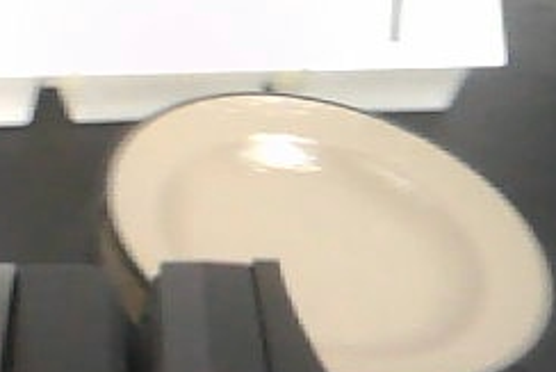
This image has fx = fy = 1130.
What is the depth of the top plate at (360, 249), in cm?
55.5
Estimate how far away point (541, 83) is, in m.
0.890
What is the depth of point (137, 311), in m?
0.492
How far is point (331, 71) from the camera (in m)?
0.763
